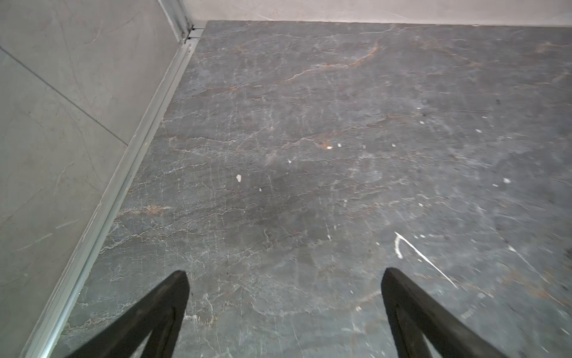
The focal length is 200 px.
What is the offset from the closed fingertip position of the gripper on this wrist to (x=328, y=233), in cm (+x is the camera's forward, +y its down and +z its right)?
(13.5, 1.4, 5.0)

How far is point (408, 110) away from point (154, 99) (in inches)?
16.73

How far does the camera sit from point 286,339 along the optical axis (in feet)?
0.63

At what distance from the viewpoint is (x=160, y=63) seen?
0.39 metres

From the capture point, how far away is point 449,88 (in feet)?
0.99

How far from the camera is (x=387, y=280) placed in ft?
0.30

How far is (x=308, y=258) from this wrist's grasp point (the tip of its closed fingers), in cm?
13.3

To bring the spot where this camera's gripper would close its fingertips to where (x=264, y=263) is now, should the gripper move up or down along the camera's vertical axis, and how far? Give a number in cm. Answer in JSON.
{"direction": "down", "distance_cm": 4.3}

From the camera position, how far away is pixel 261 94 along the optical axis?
0.32 meters

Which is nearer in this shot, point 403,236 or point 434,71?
point 403,236

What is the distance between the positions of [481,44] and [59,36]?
0.62m

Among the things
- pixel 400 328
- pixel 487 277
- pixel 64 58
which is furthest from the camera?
pixel 64 58

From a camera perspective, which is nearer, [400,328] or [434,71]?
[400,328]

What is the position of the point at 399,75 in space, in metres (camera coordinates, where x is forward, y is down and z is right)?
(0.320, -0.143, 0.181)

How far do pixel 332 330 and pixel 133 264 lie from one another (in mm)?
227

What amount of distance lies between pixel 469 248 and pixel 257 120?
0.29 meters

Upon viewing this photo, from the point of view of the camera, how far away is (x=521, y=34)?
343mm

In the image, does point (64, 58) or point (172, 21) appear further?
point (172, 21)

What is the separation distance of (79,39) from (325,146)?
1.159ft

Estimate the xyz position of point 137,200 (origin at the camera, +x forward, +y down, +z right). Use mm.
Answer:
(264, 35, -195)

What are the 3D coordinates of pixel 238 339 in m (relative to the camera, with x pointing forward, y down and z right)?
(0.195, 0.151, -0.045)

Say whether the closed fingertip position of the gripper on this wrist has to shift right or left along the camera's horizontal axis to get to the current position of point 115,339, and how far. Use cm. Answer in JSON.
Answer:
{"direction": "left", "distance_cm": 5.0}

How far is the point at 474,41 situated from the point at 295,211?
1.352ft

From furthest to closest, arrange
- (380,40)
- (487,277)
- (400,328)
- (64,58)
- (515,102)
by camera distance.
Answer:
(380,40), (515,102), (64,58), (487,277), (400,328)

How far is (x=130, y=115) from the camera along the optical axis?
0.34m

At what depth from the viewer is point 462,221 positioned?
0.735 feet

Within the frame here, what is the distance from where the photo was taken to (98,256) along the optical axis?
0.783ft
